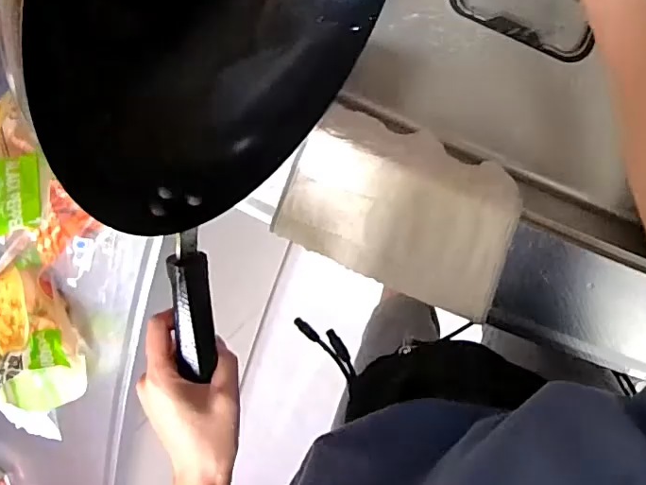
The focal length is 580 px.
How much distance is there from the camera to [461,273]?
53.8cm

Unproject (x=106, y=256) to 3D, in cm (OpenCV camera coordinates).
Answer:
(-25.4, 2.6, 64.7)

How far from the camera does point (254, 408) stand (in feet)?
5.646

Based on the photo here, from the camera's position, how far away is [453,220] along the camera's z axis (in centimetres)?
53.4

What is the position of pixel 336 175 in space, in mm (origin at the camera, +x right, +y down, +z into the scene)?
(13, -62, 548)

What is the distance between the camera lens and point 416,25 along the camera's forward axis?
26.31 inches

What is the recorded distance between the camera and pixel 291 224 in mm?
573

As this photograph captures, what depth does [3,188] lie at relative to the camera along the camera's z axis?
20.68 inches

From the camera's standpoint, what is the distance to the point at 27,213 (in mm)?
536

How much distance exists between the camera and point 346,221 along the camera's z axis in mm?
552

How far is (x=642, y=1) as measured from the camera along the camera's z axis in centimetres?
35.2
